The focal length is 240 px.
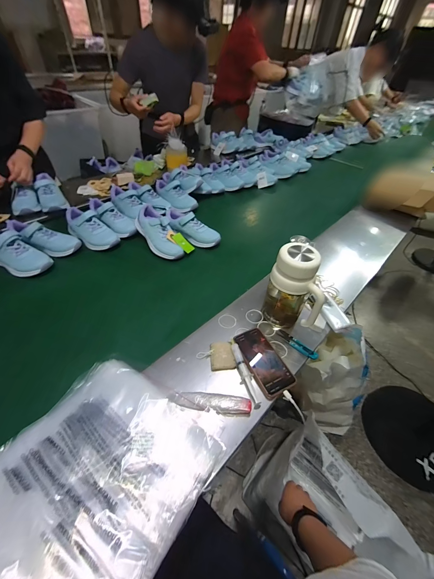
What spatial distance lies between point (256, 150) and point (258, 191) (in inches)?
21.74

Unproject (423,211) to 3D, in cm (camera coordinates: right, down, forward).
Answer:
(87.1, -33.0, 100.9)

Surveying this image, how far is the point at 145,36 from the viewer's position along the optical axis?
1.063m

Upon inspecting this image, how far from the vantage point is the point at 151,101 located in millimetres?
1054

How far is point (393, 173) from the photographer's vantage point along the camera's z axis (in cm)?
122.9

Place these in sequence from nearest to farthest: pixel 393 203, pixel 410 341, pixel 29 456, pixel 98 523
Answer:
1. pixel 98 523
2. pixel 29 456
3. pixel 393 203
4. pixel 410 341

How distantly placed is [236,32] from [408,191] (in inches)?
50.62

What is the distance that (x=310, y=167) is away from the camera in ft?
4.679

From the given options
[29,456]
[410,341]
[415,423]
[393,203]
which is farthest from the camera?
[410,341]

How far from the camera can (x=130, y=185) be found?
105.9 cm

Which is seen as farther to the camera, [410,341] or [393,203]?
[410,341]

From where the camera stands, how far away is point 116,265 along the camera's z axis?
2.542 feet

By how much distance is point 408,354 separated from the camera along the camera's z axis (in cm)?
133.2

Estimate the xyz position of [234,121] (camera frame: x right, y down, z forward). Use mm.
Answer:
(122, -1203, 1710)

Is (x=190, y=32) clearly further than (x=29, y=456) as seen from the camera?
Yes

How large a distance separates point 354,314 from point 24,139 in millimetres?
1887

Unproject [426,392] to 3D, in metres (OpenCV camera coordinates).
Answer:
(1.100, 0.538, 1.255)

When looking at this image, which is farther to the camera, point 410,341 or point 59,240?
point 410,341

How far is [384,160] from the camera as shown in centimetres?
176.3

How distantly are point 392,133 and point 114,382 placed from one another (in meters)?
2.832

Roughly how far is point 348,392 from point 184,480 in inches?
25.99

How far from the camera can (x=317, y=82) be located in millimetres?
1584

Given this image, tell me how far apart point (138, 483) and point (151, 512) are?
0.043 metres
